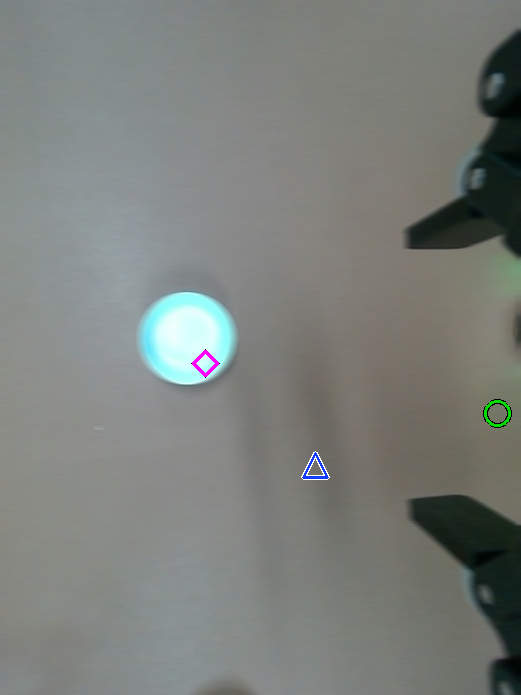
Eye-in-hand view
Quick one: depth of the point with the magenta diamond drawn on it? 0.585 m
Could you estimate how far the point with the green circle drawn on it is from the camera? 0.686 m
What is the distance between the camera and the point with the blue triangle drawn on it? 0.628 m
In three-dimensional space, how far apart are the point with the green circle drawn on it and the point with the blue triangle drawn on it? 0.321 m
